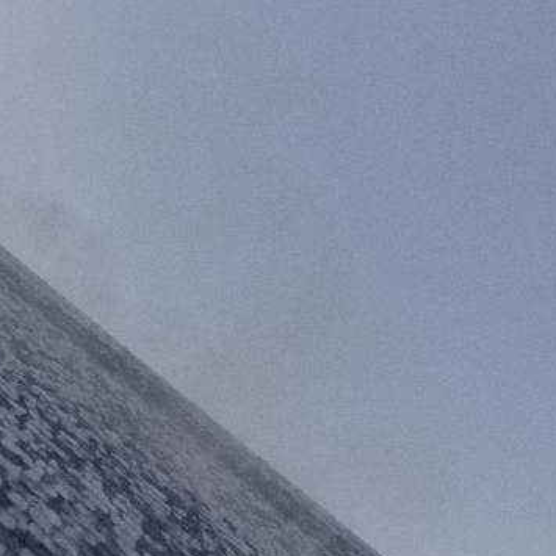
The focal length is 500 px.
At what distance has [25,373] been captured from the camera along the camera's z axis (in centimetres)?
845

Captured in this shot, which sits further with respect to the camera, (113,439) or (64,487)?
(113,439)

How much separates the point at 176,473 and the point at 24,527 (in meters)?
4.08

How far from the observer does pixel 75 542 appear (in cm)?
601

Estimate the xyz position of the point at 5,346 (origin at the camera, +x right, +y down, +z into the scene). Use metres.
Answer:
(-5.16, 1.30, 8.70)

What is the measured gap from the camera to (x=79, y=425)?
8343 millimetres

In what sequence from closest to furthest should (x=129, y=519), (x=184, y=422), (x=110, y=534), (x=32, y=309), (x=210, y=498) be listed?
(x=110, y=534) < (x=129, y=519) < (x=210, y=498) < (x=32, y=309) < (x=184, y=422)

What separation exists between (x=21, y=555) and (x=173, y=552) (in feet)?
8.76

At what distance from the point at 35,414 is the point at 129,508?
2162 millimetres

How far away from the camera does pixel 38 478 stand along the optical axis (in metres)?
6.46

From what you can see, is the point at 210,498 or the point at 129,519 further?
the point at 210,498

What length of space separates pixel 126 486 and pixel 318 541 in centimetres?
549

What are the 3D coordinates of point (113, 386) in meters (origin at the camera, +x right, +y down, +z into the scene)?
(-3.73, 2.43, 10.68)

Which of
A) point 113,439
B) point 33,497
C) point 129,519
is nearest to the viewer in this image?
point 33,497

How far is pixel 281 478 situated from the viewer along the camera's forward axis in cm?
1238

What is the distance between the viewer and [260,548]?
30.4 feet

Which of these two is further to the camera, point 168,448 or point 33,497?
point 168,448

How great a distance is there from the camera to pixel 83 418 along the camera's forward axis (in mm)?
8625

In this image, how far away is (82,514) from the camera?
653cm

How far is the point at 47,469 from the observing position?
6771 mm

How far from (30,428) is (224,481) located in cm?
479

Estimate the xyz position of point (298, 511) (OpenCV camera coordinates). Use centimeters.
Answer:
(39, 556, 1188)

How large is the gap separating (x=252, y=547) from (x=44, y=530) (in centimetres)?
450
